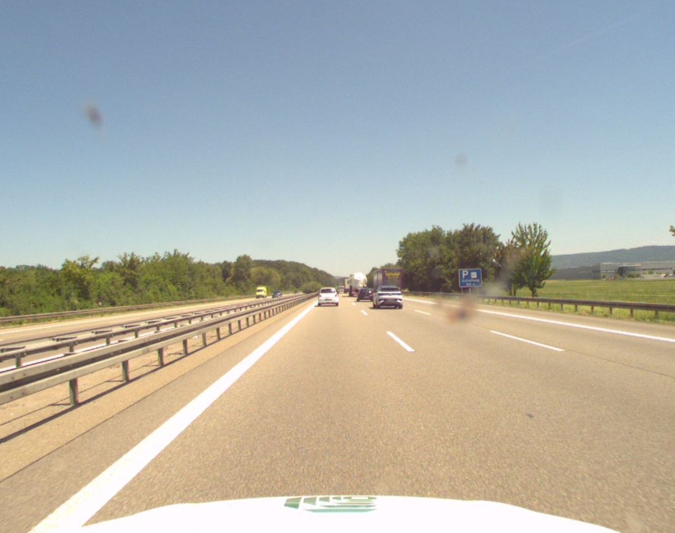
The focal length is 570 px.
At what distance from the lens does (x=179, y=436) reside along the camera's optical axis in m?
5.79

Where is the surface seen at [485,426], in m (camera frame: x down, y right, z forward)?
(1.70, 1.57, 6.08)

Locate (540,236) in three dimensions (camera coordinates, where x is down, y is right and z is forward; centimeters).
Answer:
(-279, 1974, 5622)

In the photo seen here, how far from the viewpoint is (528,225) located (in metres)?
56.6

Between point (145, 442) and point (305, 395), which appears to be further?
point (305, 395)

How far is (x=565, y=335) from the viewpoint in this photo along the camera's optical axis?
56.9ft

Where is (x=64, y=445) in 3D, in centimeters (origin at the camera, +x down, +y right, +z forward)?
(175, -271, 550)

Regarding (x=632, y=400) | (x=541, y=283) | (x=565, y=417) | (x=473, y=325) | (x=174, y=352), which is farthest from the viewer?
(x=541, y=283)

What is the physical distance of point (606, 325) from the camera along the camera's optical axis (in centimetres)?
2130

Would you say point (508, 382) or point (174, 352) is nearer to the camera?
point (508, 382)

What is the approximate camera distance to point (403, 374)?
381 inches

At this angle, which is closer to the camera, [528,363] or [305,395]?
[305,395]

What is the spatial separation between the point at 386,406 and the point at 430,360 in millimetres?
4645

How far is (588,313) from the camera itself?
94.5 ft

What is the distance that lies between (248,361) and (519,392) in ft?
19.0

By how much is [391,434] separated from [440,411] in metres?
1.23

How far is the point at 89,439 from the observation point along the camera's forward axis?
225 inches

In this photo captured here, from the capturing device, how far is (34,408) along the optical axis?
7712mm

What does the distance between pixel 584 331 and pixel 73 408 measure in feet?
52.9

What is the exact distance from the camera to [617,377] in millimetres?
9473

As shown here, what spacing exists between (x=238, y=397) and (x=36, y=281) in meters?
51.8

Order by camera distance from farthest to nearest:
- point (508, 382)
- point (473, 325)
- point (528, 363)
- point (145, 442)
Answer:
1. point (473, 325)
2. point (528, 363)
3. point (508, 382)
4. point (145, 442)

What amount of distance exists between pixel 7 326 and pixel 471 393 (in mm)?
38863
